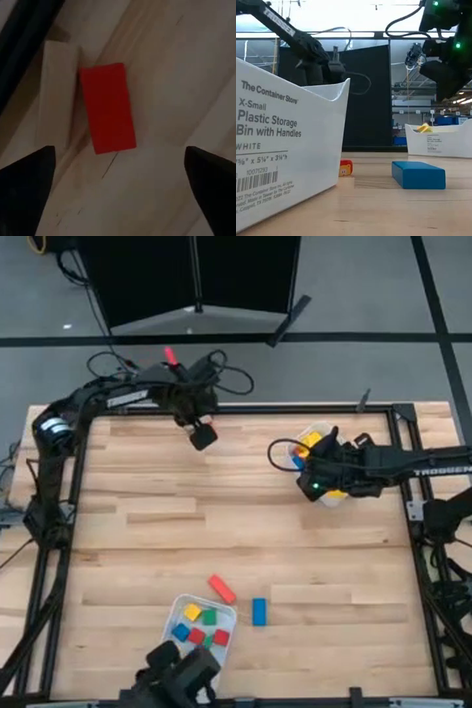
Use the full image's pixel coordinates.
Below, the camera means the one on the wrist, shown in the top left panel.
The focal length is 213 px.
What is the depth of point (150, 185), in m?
0.169
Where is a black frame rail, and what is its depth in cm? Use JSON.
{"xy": [17, 58], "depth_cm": 14.3}
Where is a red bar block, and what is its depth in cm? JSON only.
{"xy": [108, 108], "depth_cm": 14.5}
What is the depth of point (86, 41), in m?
0.154
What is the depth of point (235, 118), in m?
0.159
